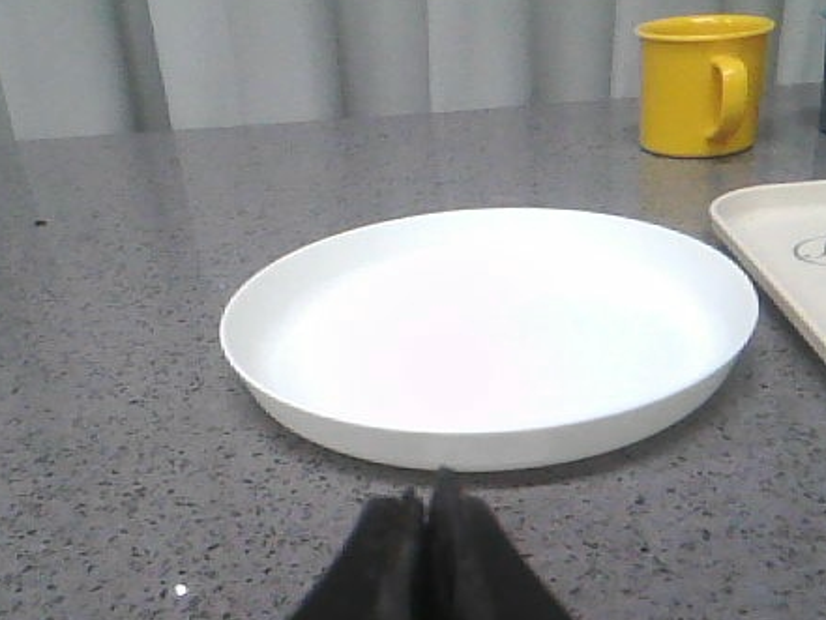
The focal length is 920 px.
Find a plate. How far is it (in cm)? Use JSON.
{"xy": [486, 338], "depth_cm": 34.1}
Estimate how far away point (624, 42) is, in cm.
68.9
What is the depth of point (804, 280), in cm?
36.8
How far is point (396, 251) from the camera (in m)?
0.407
